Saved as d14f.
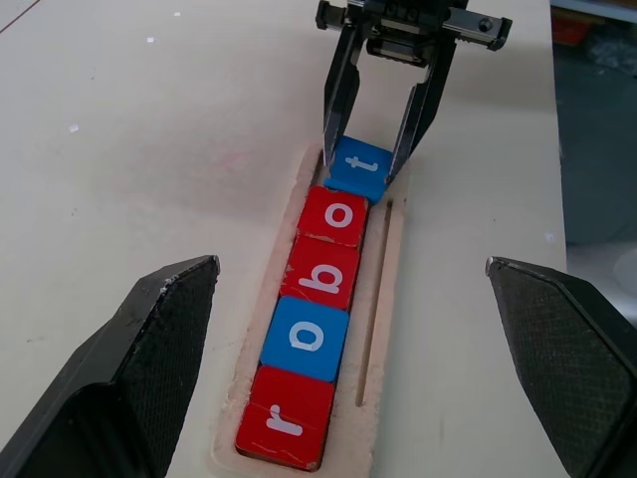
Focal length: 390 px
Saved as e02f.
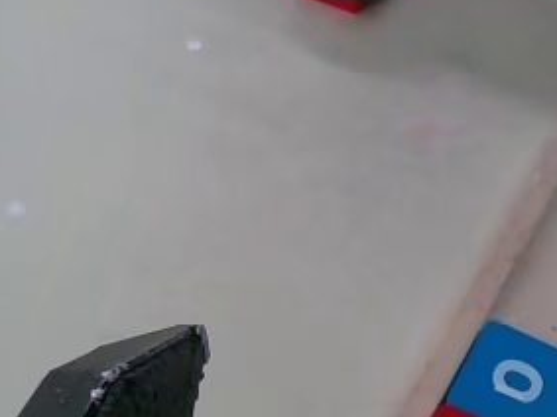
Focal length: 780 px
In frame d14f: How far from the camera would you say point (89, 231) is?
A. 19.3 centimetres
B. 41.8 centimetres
A
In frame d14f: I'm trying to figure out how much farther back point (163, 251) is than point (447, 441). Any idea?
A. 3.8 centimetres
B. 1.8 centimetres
A
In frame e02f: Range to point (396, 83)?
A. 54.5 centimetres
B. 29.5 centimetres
B
